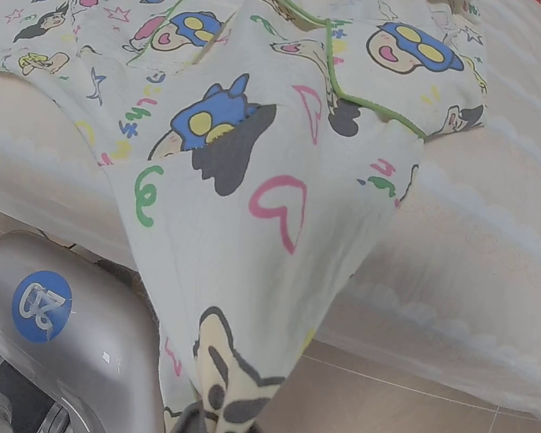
Q: i need the depth for the spot at (453, 188)
A. 3.8 inches
B. 6.2 inches
C. 2.3 inches
A: B
Q: What is the distance between the spot at (345, 387) and the spot at (76, 167), measured point to point?
A. 22.3 inches
B. 46.3 inches
A: A
Q: Depth to the spot at (345, 387), please.
A. 9.4 inches
B. 19.0 inches
C. 4.6 inches
D. 38.4 inches
A: B
Q: From this vantage point, how far off is the spot at (452, 235)?
A. 1.6 inches
B. 5.9 inches
C. 3.0 inches
A: B
Q: How far does the spot at (4, 408) lie from the point of view of this shot?
A. 21.1 inches
B. 10.4 inches
C. 5.1 inches
D. 2.5 inches
A: C
Q: Find the distance between the spot at (453, 188) and the spot at (4, 408).
A. 8.9 inches
B. 15.2 inches
A: B
Q: Work out how far the spot at (416, 325) is from the camera's viewpoint.
A. 9.8 inches
B. 6.0 inches
A: B
